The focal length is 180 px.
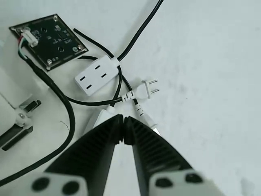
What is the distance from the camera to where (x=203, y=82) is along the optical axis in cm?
25.1

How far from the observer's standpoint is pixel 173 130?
0.240 metres

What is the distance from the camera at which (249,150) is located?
9.90 inches

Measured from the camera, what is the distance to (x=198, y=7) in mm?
261

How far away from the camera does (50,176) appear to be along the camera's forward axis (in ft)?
0.248

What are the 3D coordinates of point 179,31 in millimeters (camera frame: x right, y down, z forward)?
(61, -92, 254)

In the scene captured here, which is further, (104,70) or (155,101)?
(155,101)

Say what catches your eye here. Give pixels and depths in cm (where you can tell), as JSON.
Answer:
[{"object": "small circuit board", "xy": [49, 41]}, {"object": "outlet socket", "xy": [95, 75], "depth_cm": 21.2}]

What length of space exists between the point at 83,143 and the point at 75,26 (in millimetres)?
183

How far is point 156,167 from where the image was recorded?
0.084m

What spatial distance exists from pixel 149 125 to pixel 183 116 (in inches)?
2.18

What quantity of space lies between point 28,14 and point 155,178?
24.9cm

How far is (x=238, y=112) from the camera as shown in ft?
0.834

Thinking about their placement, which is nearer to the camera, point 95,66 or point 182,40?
point 95,66

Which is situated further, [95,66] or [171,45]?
[171,45]

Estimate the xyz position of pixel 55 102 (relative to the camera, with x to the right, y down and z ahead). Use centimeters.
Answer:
(-9.7, 0.5, 22.4)

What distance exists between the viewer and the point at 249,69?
26.3 centimetres

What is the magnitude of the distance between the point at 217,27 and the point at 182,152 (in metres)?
0.182
